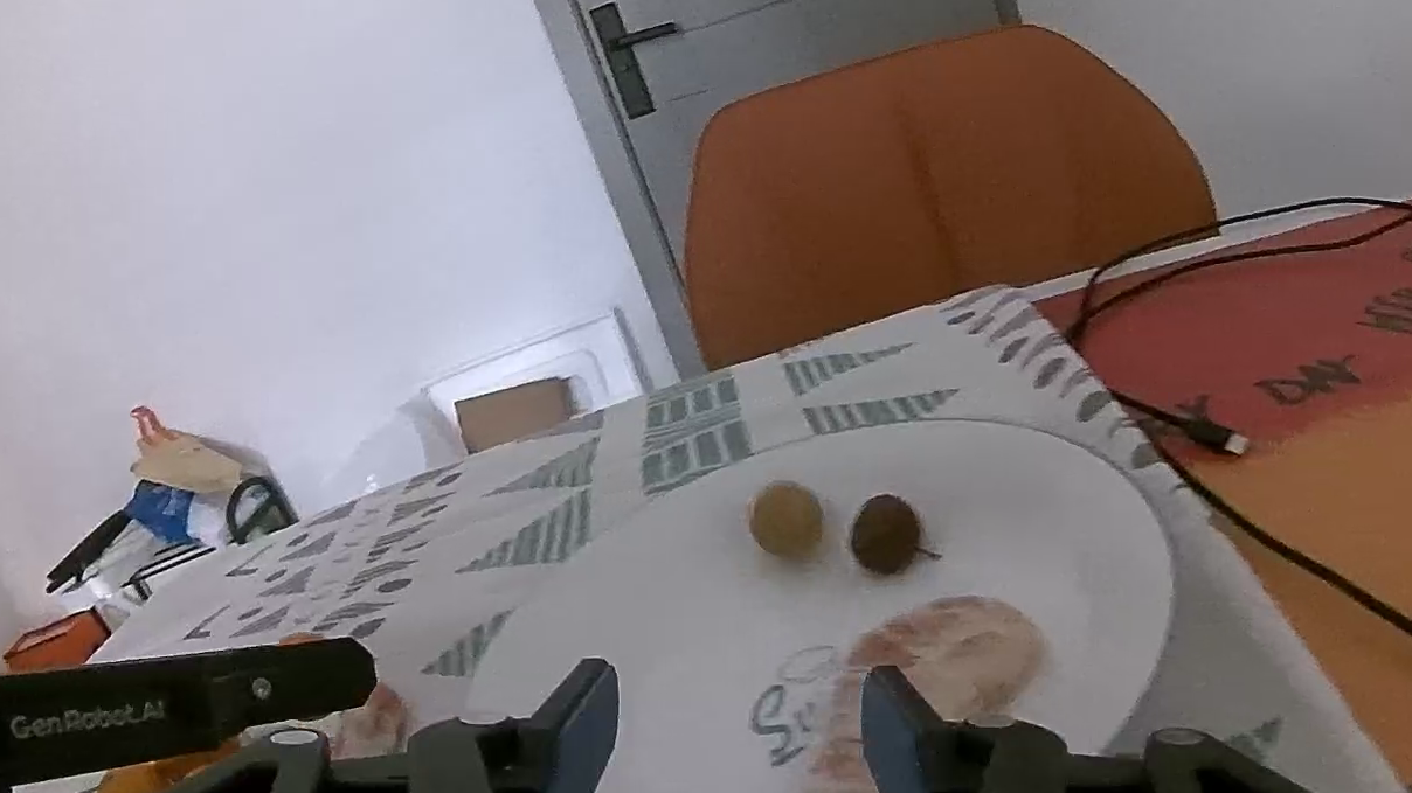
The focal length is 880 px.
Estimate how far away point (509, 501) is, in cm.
47.0
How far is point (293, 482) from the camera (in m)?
1.880
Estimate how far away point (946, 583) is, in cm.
27.1
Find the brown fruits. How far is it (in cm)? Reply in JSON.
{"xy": [784, 521], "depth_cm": 30.0}
